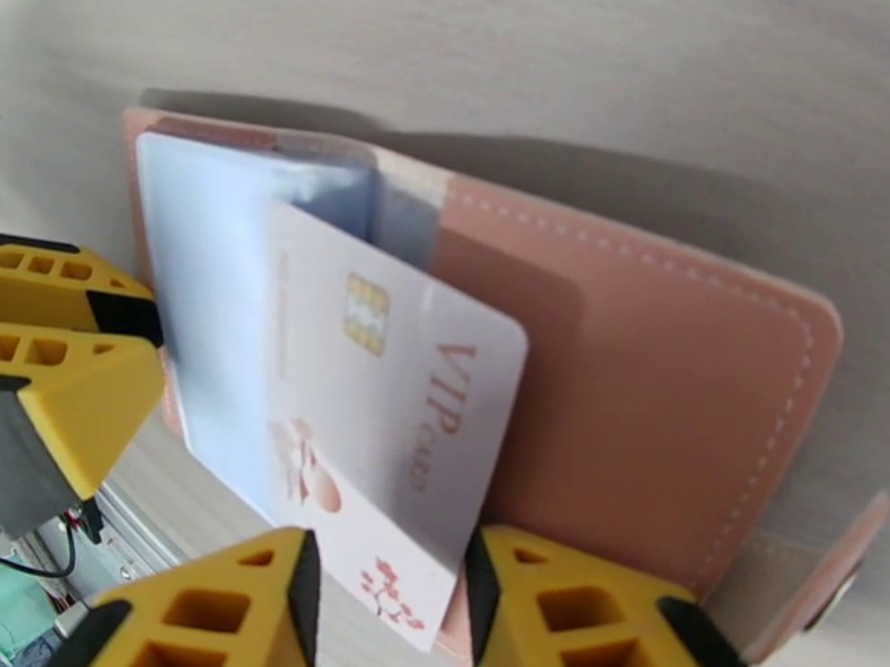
Operator: Across the image, toward the open pink holder at [641, 390], which way does the white VIP card at [392, 390] need to go? Left or right? Return JSON.
Robot: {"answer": "right"}
Operator: In the camera frame, which vertical direction should the end effector take to move away from the open pink holder at [641, 390]: up or down? Return JSON.
Robot: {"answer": "down"}
